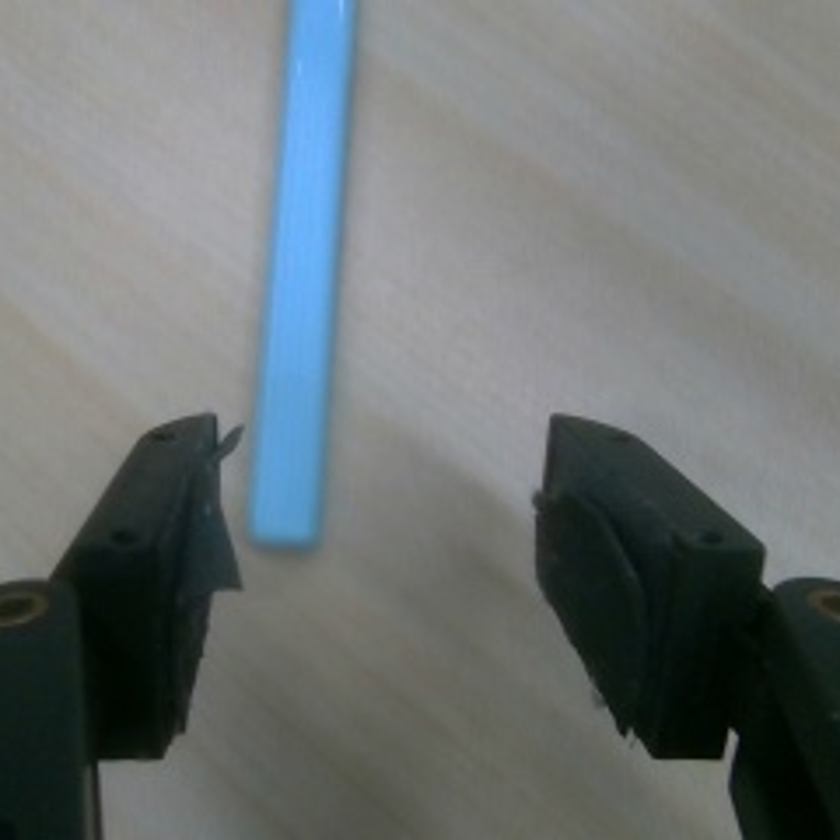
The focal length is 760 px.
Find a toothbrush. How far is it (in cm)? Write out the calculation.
Position in the image: (299, 264)
Endpoints: (267, 271), (337, 276)
Apparent size = sqrt((337 - 267)**2 + (276 - 271)**2) = 70 px
Real size ~ 1.2 cm
Distance from the camera = focal length * real size / apparent size = 760 * 1.2 / 70 = 13.0 cm
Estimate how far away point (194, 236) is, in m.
0.142
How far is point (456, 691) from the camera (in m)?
0.126
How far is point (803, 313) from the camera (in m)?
0.132
